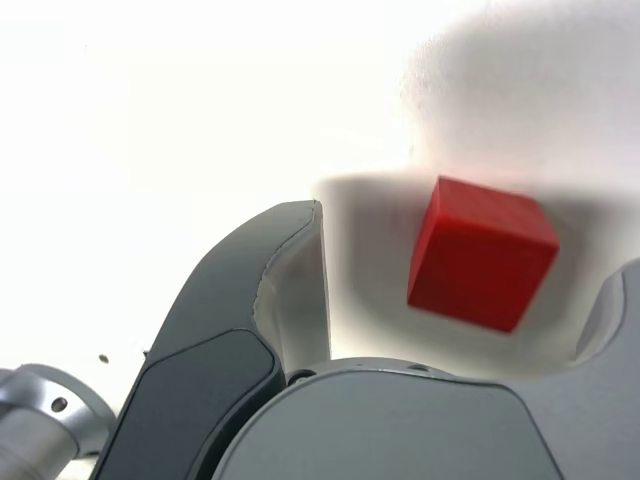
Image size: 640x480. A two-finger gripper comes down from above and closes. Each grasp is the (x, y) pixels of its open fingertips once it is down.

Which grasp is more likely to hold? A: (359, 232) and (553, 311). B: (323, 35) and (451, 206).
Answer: A

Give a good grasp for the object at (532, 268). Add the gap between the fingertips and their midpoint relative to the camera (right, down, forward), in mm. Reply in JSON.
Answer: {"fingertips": [[400, 292], [542, 161]], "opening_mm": 79, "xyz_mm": [60, -2, 160]}

